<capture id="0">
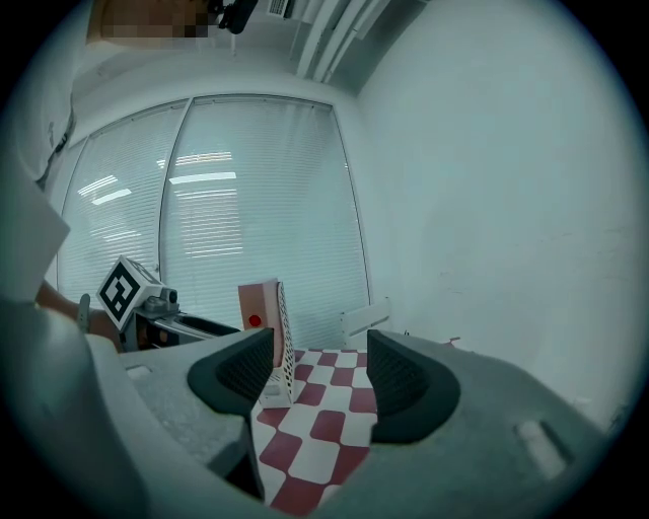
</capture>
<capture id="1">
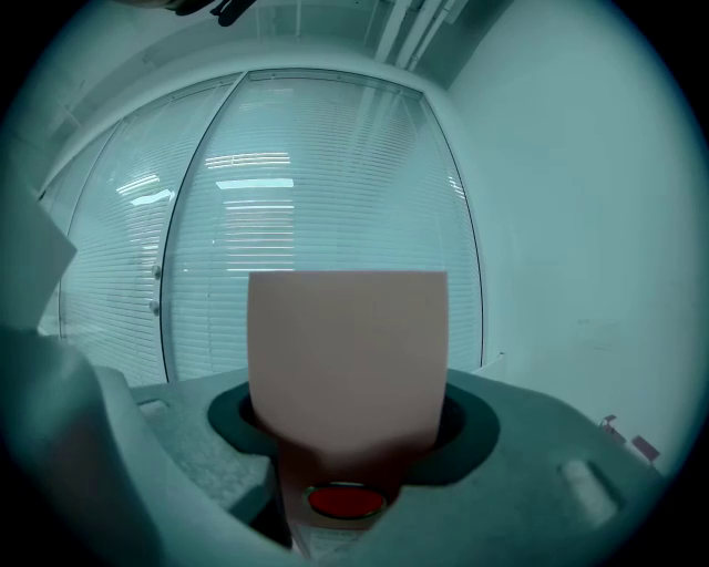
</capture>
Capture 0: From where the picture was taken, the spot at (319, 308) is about 78.2 centimetres away.
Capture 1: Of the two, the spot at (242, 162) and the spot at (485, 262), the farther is the spot at (485, 262).
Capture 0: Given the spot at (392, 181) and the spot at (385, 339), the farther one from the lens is the spot at (392, 181).
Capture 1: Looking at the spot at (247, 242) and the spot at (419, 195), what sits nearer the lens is the spot at (247, 242).
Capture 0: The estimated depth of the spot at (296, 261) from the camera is 76.5 centimetres.
